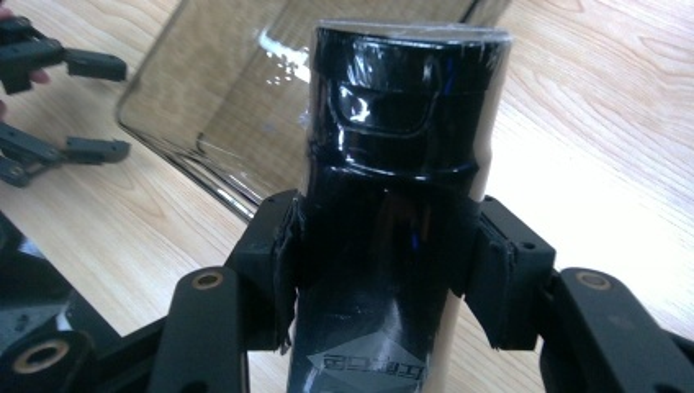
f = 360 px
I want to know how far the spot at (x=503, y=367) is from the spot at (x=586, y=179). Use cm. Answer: They're about 12.7 centimeters apart.
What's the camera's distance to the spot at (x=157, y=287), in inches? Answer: Roughly 11.1 inches from the viewpoint.
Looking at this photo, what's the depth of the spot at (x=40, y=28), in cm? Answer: The spot at (x=40, y=28) sits about 34.5 centimeters away.
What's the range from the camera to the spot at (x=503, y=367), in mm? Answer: I'd estimate 217 millimeters.
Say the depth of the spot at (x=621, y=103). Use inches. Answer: 8.5 inches or so.
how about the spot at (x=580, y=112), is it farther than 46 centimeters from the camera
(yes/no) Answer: no
